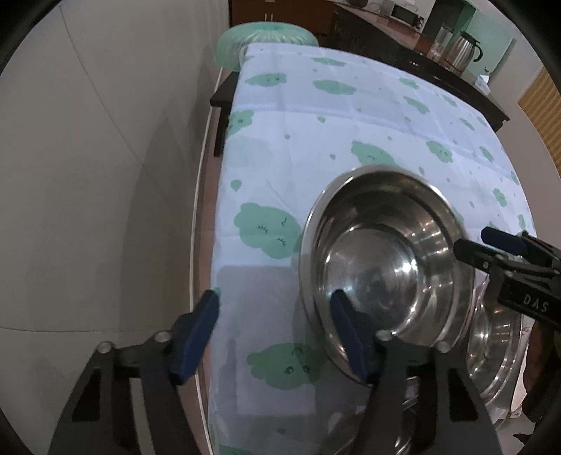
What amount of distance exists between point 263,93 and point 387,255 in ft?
0.877

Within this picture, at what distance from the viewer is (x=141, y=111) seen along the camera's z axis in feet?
1.299

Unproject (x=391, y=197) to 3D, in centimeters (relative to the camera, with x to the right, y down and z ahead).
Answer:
(10.7, -3.8, 17.3)

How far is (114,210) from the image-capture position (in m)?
0.346

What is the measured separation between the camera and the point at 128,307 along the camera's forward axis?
0.373 m

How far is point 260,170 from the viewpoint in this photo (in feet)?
0.704

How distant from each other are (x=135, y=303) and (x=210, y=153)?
96.3 cm

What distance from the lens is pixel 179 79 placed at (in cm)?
58.7

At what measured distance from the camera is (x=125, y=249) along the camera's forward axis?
0.385 metres

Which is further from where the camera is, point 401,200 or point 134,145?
point 134,145

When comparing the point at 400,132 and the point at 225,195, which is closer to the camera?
the point at 225,195

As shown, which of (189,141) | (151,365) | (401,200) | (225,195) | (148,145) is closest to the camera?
(151,365)

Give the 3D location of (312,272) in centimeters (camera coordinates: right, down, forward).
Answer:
(2.3, 2.0, 12.8)

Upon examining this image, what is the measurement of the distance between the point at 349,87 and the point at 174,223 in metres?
0.652

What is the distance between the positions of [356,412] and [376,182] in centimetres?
21.6

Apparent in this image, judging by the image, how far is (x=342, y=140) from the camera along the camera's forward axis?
237 mm

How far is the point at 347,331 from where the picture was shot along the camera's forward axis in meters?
0.084

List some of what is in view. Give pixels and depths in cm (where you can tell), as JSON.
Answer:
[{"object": "large steel bowl", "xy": [386, 259], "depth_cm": 19.2}, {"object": "metal kettle", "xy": [465, 51]}, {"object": "bench", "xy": [224, 93], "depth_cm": 71.0}]
